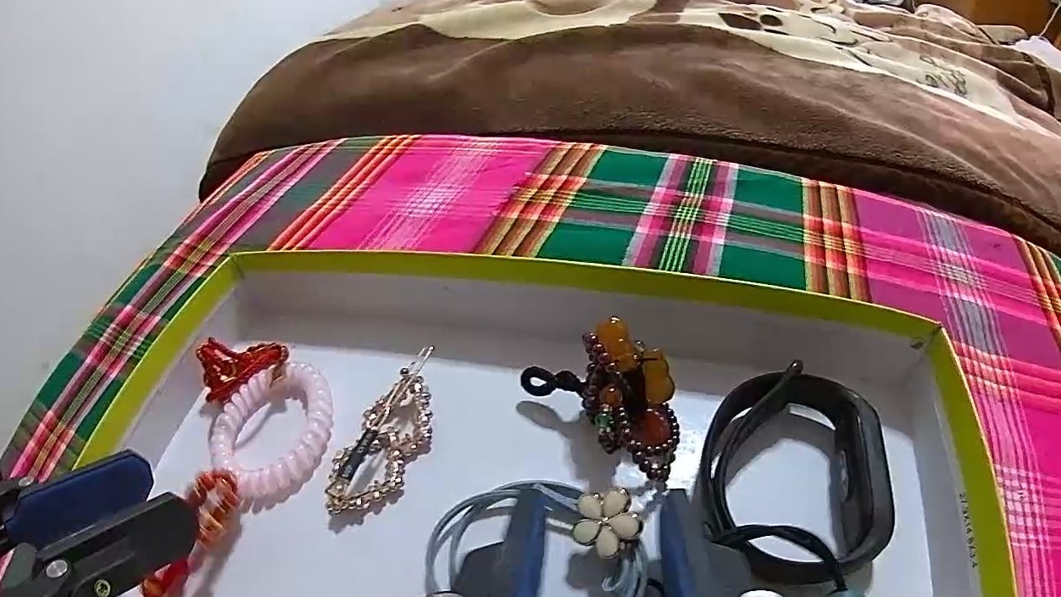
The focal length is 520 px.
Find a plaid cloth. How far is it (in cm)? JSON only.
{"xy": [1036, 374], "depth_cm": 17.0}
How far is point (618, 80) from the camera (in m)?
0.54
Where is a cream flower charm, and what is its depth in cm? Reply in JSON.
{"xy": [608, 523], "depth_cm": 12.3}
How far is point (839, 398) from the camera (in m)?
0.15
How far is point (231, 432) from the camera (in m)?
0.15
